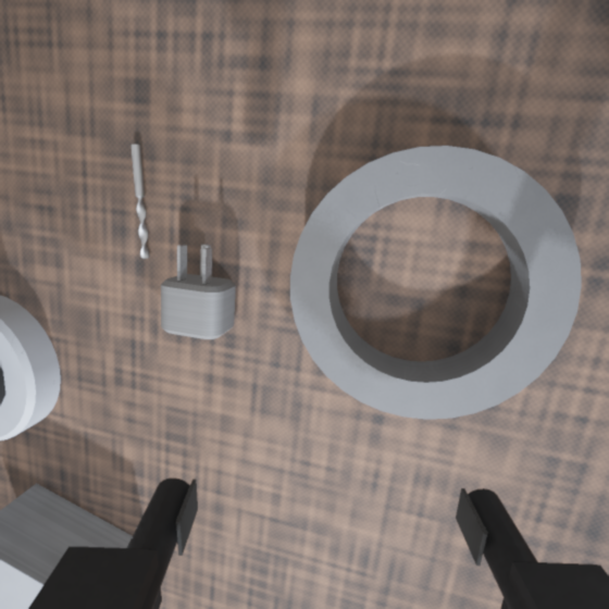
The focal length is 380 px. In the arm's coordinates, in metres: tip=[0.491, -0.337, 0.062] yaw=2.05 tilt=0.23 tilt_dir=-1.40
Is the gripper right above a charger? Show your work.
Charger: pixel (197, 299)
Spot straight below the gripper: (351, 397)
Error right in the picture ≈ -0.069 m
Error up in the picture ≈ 0.052 m
Picture right, in the arm's axes = (cos(yaw), sin(yaw)) = (cos(2.05), sin(2.05)) = (-0.461, 0.887)
Picture up, in the arm's axes = (-sin(yaw), cos(yaw)) = (-0.887, -0.461)
Move = error right × picture right + error up × picture up = -0.069 × (-0.461, 0.887) + 0.052 × (-0.887, -0.461) = (-0.014, -0.085) m
Goal = tip + move = (0.491, -0.337) + (-0.014, -0.085) = (0.477, -0.422) m
Distance to move = √((-0.014)² + (-0.085)²) = 0.086 m
Lined up (within 0.02 m)? 0.086 ≥ 0.02, so no
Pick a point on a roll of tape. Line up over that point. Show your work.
Roll of tape: pixel (522, 317)
Spot straight below the gripper: (351, 397)
Error right in the picture ≈ 0.065 m
Error up in the picture ≈ 0.055 m
Picture right, in the arm's axes = (cos(yaw), sin(yaw)) = (cos(2.05), sin(2.05)) = (-0.461, 0.887)
Picture up, in the arm's axes = (-sin(yaw), cos(yaw)) = (-0.887, -0.461)
Move = error right × picture right + error up × picture up = 0.065 × (-0.461, 0.887) + 0.055 × (-0.887, -0.461) = (-0.079, 0.032) m
Goal = tip + move = (0.491, -0.337) + (-0.079, 0.032) = (0.412, -0.305) m
Distance to move = √((-0.079)² + 0.032²) = 0.085 m
Lined up before moving (within 0.02 m)? 0.085 ≥ 0.02, so no
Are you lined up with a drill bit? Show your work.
Drill bit: pixel (140, 195)
Spot straight below the gripper: (351, 397)
Error right in the picture ≈ -0.111 m
Error up in the picture ≈ 0.097 m
Picture right, in the arm's axes = (cos(yaw), sin(yaw)) = (cos(2.05), sin(2.05)) = (-0.461, 0.887)
Picture up, in the arm's axes = (-sin(yaw), cos(yaw)) = (-0.887, -0.461)
Move = error right × picture right + error up × picture up = -0.111 × (-0.461, 0.887) + 0.097 × (-0.887, -0.461) = (-0.035, -0.143) m
Goal = tip + move = (0.491, -0.337) + (-0.035, -0.143) = (0.456, -0.480) m
Distance to move = √((-0.035)² + (-0.143)²) = 0.147 m
Lined up (within 0.02 m)? 0.147 ≥ 0.02, so no
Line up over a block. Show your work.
Block: pixel (44, 542)
Spot straight below the gripper: (351, 397)
Error right in the picture ≈ -0.174 m
Error up in the picture ≈ -0.106 m
Picture right, in the arm's axes = (cos(yaw), sin(yaw)) = (cos(2.05), sin(2.05)) = (-0.461, 0.887)
Picture up, in the arm's axes = (-sin(yaw), cos(yaw)) = (-0.887, -0.461)
Move = error right × picture right + error up × picture up = -0.174 × (-0.461, 0.887) + (-0.106) × (-0.887, -0.461) = (0.174, -0.105) m
Goal = tip + move = (0.491, -0.337) + (0.174, -0.105) = (0.665, -0.442) m
Distance to move = √(0.174² + (-0.105)²) = 0.203 m
Lined up before moving (within 0.02 m)? 0.203 ≥ 0.02, so no
